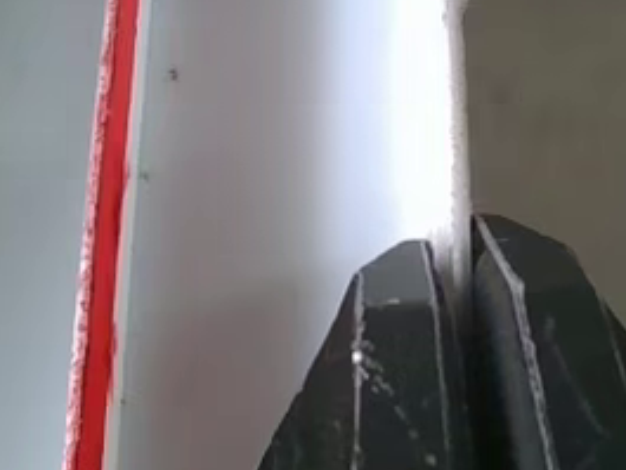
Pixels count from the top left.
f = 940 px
Estimate, in the real 3D scene, the distance from the spot at pixel (284, 185) to the spot at pixel (544, 268). Answer in millimetres. -> 42
Estimate, in the real 3D scene, the distance from the spot at pixel (121, 376) to the spot at pixel (379, 145). Answer in millimetres. -> 41
Estimate, in the real 3D scene, the distance from the spot at pixel (471, 227) to the spot at pixel (407, 123). Answer in millimetres. -> 27
Tell me the distance between the camera and the spot at pixel (544, 268). Answer in millimetres. -> 78
Work out how far the spot at pixel (471, 227) is from the camera's viewpoint. Answer in millimetres. -> 93
